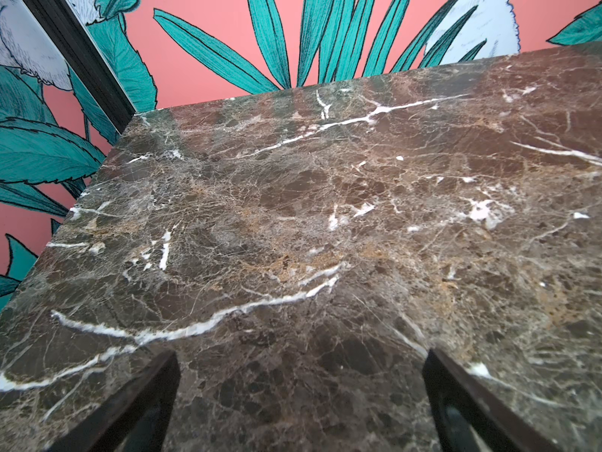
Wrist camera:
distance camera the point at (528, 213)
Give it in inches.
7.7 inches, roughly.
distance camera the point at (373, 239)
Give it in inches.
8.0 inches, roughly.
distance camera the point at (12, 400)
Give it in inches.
6.7 inches, roughly.
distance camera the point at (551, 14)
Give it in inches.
13.4 inches, roughly.
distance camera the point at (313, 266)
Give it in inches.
7.7 inches, roughly.
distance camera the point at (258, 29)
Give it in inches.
13.5 inches, roughly.
